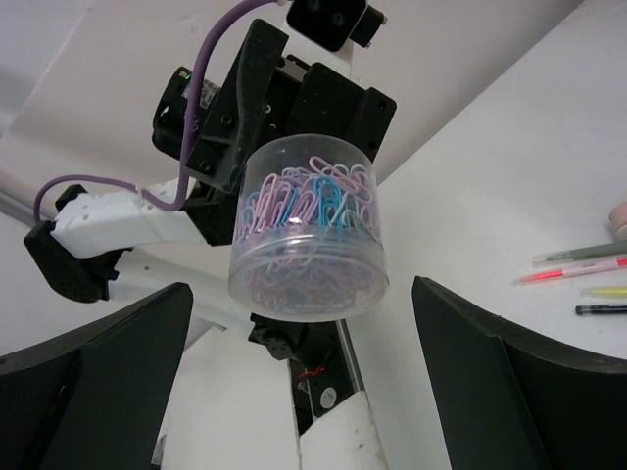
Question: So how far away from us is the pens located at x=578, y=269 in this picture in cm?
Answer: 39.6 centimetres

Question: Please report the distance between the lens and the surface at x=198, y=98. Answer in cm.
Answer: 27.2 centimetres

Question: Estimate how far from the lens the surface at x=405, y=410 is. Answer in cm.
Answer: 45.6 centimetres

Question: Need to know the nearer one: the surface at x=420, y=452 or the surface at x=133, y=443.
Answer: The surface at x=133, y=443

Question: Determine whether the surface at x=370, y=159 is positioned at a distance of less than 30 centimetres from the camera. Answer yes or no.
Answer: Yes

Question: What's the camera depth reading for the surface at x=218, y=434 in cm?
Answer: 69.6 centimetres

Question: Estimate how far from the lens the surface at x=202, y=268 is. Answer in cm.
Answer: 87.3 centimetres

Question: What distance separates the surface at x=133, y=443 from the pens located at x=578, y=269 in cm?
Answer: 43.5 centimetres

